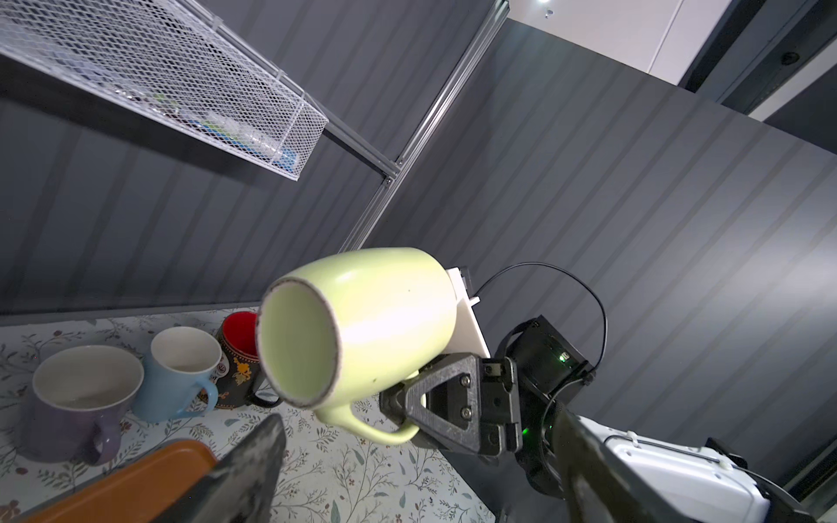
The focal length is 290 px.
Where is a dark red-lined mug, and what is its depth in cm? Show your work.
Pixel: (236, 376)
Edge pixels: (224, 319), (249, 404)
Apparent span = sqrt((249 - 224)^2 + (404 - 319)^2) = 89 px
Actual span ≈ 14.1 cm
Distance from the camera = focal length * actual span / apparent span = 290 * 14.1 / 89 = 45.9 cm
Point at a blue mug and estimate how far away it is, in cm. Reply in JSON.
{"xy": [181, 360], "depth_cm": 44.1}
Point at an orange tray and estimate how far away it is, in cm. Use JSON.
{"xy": [129, 498], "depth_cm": 33.3}
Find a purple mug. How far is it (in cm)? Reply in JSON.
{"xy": [83, 389], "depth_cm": 36.2}
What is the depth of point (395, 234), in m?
0.86
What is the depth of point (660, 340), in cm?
60.0
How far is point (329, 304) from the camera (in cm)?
12.4
